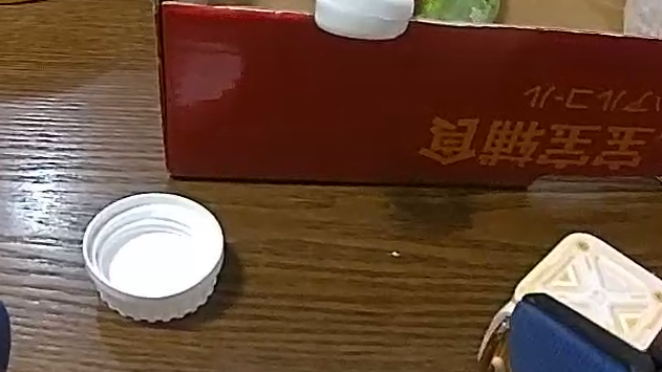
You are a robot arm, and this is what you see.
Query: in this photo, which way does the box at column 547, row 92 have to slide to end up at the white cap at column 150, row 248: right or left?
Result: left
Query: Is the white cap at column 150, row 248 less than 3 cm wide from edge to edge?
Result: Nope.
Query: The white cap at column 150, row 248 doesn't move. Which direction in the frame, up or down, does the box at column 547, row 92 have to travel to reach it?
Result: down
